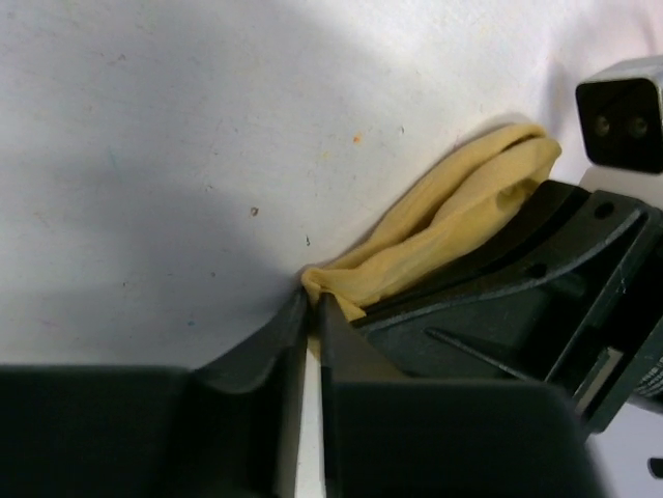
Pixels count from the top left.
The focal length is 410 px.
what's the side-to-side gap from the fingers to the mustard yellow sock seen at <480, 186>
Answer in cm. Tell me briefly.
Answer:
That's 6.6 cm right.
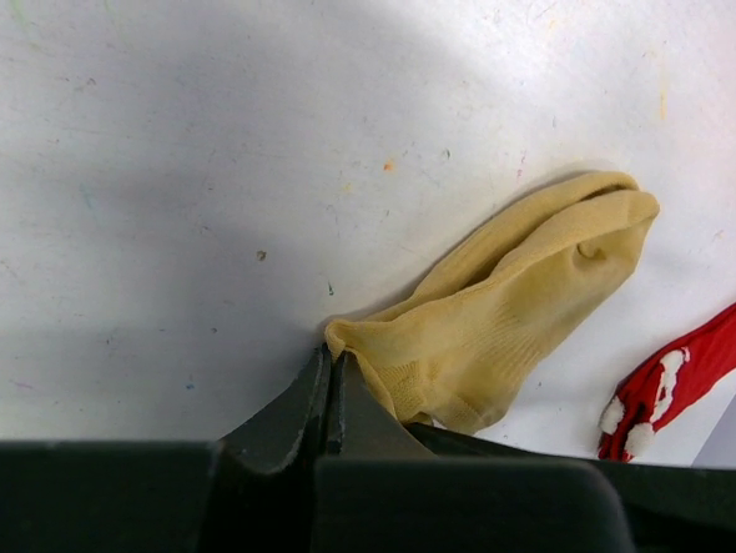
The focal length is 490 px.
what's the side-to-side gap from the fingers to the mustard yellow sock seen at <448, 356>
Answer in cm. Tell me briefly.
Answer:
That's 3.8 cm right.
